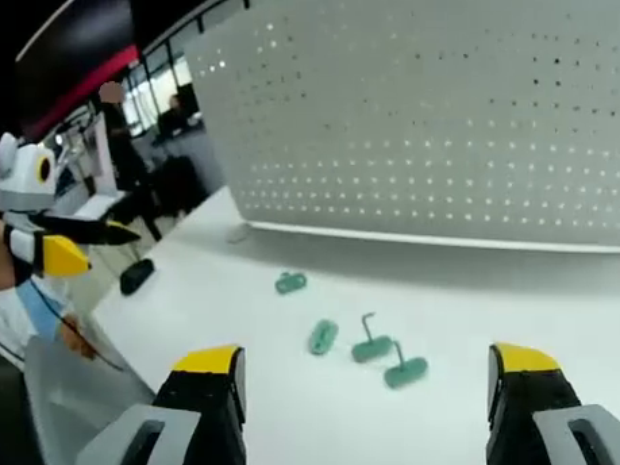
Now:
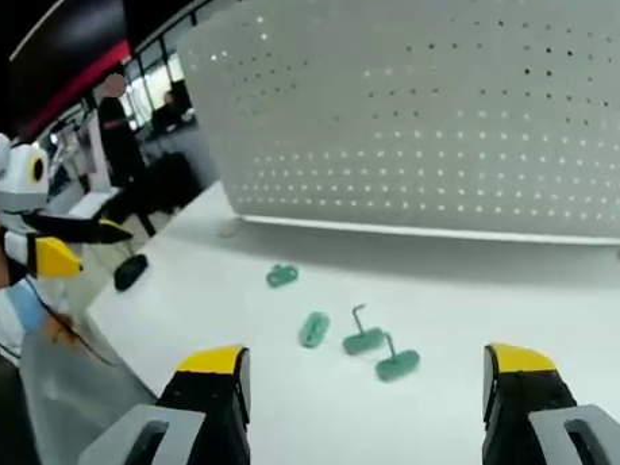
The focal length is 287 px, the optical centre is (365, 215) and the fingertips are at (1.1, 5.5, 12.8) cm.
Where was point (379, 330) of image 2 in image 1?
[388, 338]
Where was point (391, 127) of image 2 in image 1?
[399, 136]
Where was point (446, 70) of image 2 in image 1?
[453, 79]
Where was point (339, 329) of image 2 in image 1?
[348, 336]
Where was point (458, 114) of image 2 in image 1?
[467, 123]
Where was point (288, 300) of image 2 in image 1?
[296, 308]
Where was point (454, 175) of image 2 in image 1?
[463, 183]
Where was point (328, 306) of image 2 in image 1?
[337, 313]
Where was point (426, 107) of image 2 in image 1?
[433, 116]
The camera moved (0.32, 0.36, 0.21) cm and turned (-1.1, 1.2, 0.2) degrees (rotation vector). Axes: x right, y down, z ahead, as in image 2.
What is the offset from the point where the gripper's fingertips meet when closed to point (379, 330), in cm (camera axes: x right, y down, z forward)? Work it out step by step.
Match in image 1: (388, 338)
Lens distortion: small
With the camera's turn undone = (388, 338) rotated by (1.1, -1.2, -0.2) degrees = (382, 331)
Disparity in x = 382 − 379 = 3 px, too small to triangulate
Depth ≈ 28.8 cm
Right of the camera ≈ 1.5 cm
Down from the camera ≈ 12.3 cm
From the fingertips = (right, down, depth) − fingertips = (1.5, 12.3, 28.8) − (1.1, 5.5, 12.8) = (0.4, 6.8, 16.0) cm
Between the fingers? no
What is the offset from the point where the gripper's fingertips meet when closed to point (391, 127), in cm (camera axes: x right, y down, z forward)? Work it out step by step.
Match in image 1: (399, 136)
Lens distortion: small
With the camera's turn undone = (399, 136) rotated by (1.1, -1.2, -0.2) degrees = (393, 130)
Disparity in y = 130 − 127 = 3 px, too small to triangulate
Depth ≈ 33.4 cm
Right of the camera ≈ 3.1 cm
Down from the camera ≈ -10.6 cm
From the fingertips = (right, down, depth) − fingertips = (3.1, -10.6, 33.4) − (1.1, 5.5, 12.8) = (2.0, -16.1, 20.6) cm
Between the fingers? no
